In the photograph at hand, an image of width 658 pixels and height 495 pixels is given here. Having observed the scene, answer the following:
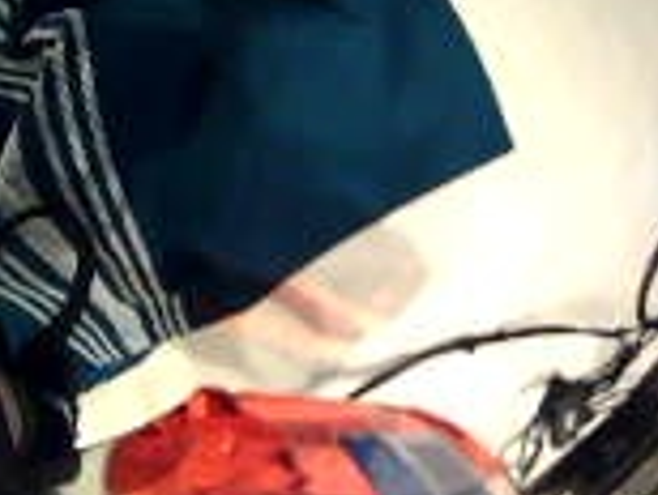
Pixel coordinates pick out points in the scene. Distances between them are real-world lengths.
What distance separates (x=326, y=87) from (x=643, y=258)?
340mm

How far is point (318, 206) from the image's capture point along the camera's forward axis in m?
0.19

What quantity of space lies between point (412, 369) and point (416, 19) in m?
0.23

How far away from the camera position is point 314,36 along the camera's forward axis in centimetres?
15.5

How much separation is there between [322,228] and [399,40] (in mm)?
109

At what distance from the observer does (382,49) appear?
16.1 cm

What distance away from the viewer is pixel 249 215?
7.19 inches

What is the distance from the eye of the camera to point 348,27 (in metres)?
0.15

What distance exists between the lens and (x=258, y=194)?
0.589 ft

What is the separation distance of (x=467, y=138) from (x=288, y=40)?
11.0cm

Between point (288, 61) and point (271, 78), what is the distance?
12 millimetres

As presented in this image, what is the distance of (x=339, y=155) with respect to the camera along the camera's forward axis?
0.18 metres

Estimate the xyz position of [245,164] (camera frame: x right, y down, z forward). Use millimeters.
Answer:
(-43, -42, 173)

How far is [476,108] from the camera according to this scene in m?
0.18

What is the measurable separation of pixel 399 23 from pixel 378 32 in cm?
1.3

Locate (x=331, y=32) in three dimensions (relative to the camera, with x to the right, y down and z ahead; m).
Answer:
(-0.003, -0.107, 0.155)

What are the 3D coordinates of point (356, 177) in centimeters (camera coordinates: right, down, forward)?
(1.4, -3.7, 18.3)

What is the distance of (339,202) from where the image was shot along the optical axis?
0.19 meters
